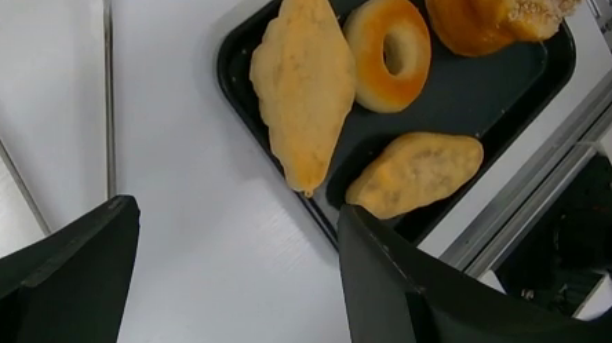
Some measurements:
Euclidean distance, fingertips → the triangular yellow bread at <303, 62>? Answer in a sentence. The triangular yellow bread at <303, 62> lies roughly 26.1 cm from the fingertips.
Say how far the tool tip is from the donut at <386, 32>. Answer in a sentence. The donut at <386, 32> lies roughly 33.4 cm from the fingertips.
How far from the tips of my gripper is the oval bread at <423, 167>? Answer in a sentence. The distance from the fingertips to the oval bread at <423, 167> is 33.5 cm.
